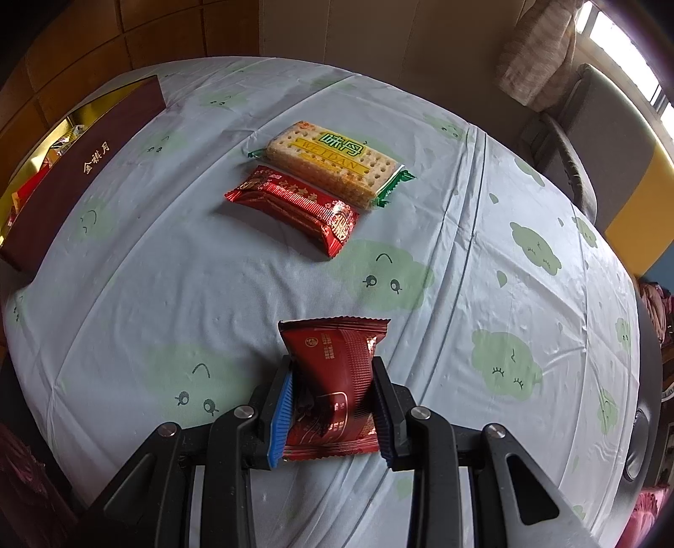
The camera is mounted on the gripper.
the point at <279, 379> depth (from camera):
3.9 inches
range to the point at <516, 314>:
6.0 inches
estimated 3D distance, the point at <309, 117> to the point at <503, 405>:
11.1 inches
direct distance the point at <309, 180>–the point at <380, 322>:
4.1 inches
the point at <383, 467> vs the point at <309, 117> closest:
The point at <383, 467>
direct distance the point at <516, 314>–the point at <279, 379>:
6.5 inches
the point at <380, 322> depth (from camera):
4.8 inches
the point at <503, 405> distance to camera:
4.9 inches
